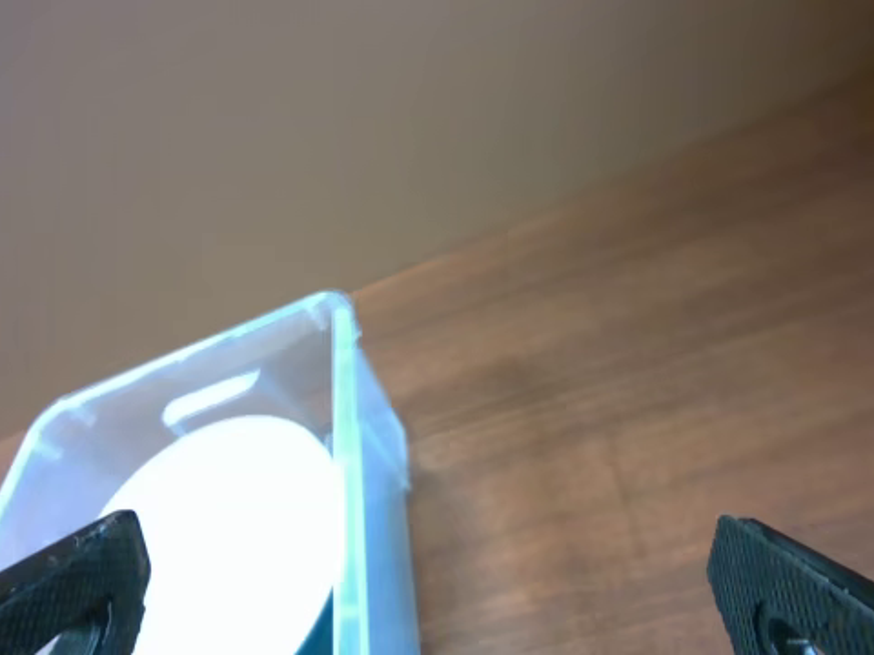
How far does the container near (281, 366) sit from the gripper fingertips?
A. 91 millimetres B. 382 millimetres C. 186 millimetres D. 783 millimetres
B
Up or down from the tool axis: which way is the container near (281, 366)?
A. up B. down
B
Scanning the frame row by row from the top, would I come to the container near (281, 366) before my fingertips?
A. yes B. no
A
